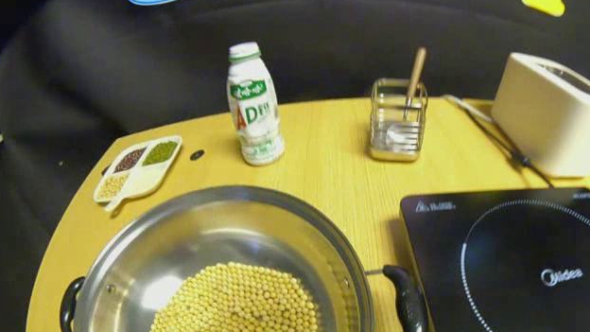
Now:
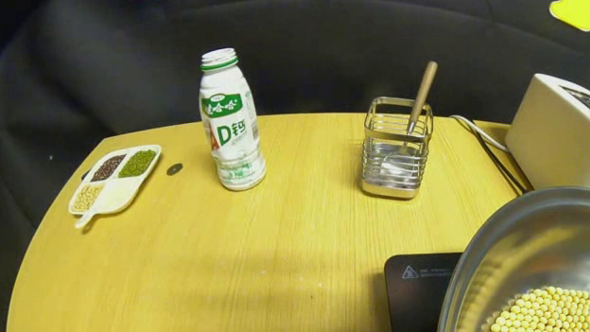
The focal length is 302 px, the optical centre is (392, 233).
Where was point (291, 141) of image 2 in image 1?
[303, 123]
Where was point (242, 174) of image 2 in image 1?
[266, 150]
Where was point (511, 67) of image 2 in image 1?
[491, 52]
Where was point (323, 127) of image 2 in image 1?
[330, 110]
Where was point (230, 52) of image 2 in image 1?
[253, 45]
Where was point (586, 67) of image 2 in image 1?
[560, 46]
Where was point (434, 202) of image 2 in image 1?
[434, 164]
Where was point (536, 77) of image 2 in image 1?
[512, 56]
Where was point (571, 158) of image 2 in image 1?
[547, 120]
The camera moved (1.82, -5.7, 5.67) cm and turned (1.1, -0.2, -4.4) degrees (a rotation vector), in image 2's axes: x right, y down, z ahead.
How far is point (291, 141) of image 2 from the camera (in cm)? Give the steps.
Same point in image 1: (303, 123)
Lens distortion: too large to triangulate
Estimated depth ≈ 44.7 cm
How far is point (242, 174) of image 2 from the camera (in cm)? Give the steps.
Same point in image 1: (266, 150)
Lens distortion: too large to triangulate
Estimated depth ≈ 34.3 cm
